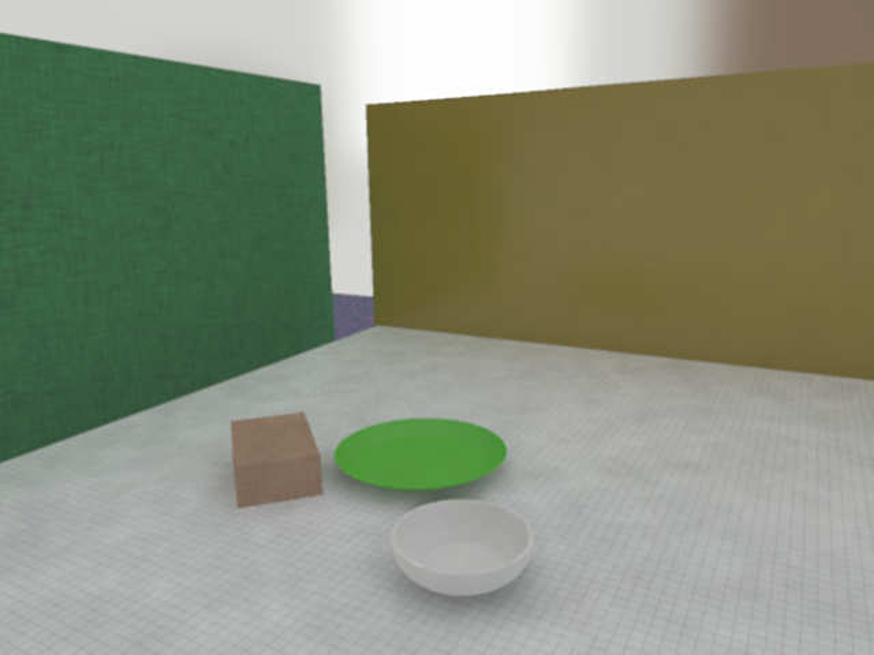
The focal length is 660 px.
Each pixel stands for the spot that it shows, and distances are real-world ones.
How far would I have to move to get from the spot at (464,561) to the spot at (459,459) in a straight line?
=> 23.5 centimeters
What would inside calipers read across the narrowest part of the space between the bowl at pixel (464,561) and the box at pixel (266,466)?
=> 16.0 centimeters
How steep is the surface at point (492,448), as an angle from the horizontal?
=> 30 degrees
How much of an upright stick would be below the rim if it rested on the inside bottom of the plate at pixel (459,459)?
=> 1.6 centimeters
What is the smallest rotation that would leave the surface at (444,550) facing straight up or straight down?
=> 2 degrees
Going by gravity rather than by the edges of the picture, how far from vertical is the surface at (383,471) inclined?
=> 90 degrees
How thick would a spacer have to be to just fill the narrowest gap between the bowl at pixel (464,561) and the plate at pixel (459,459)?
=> 7.0 centimeters
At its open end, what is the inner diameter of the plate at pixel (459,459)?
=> 22.0 centimeters
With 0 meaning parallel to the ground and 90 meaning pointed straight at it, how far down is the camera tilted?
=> 13 degrees
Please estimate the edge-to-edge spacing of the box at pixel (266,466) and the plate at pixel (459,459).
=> 2.3 centimeters
